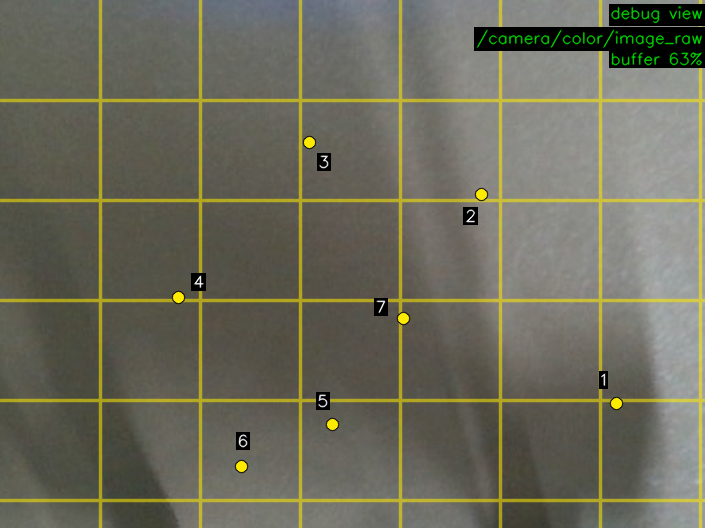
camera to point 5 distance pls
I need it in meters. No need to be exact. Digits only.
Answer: 0.14
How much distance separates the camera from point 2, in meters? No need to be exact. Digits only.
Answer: 0.13
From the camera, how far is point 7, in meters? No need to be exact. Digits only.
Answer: 0.13
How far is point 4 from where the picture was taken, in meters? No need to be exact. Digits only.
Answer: 0.14
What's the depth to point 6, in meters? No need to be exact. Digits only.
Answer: 0.15
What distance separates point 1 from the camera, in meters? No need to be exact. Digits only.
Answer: 0.13
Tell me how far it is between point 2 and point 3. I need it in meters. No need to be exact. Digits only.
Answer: 0.03
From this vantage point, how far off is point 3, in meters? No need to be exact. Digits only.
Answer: 0.13
